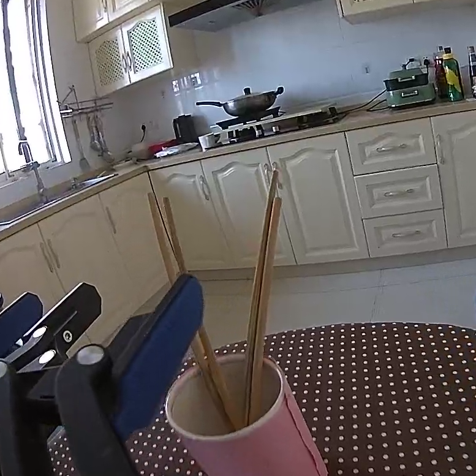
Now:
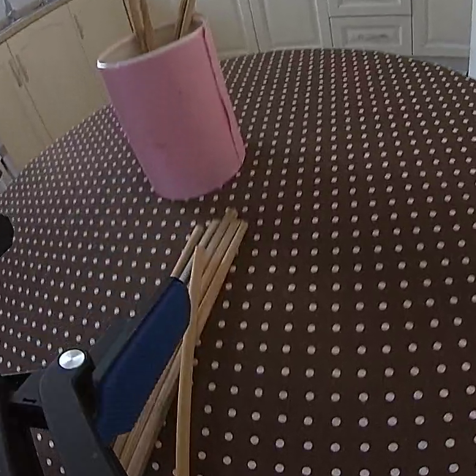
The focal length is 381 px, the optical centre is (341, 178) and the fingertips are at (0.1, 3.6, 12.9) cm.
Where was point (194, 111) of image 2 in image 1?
[281, 471]
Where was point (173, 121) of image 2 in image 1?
out of view
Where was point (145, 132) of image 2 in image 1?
out of view
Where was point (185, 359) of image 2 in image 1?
out of view
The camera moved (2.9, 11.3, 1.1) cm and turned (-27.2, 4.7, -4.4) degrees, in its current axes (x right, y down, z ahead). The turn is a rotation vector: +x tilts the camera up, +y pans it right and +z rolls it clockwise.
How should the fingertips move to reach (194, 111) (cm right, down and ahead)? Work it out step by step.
Same point in image 1: (281, 471)
Lens distortion: too large to triangulate
Estimated depth: about 22.3 cm
Right of the camera: about -9.2 cm
Down from the camera: about -4.2 cm
Offset = (right, down, depth) - fingertips = (-9.2, -4.2, 22.3) - (0.1, 3.6, 12.9) = (-9.3, -7.8, 9.4) cm
Between the fingers? no
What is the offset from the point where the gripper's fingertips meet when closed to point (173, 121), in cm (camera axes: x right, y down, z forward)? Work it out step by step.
Same point in image 1: out of view, so can't triangulate
Estimated depth: about 21.7 cm
Right of the camera: about -10.4 cm
Down from the camera: about -3.5 cm
Offset = (right, down, depth) - fingertips = (-10.4, -3.5, 21.7) - (0.1, 3.6, 12.9) = (-10.5, -7.1, 8.8) cm
Between the fingers? no
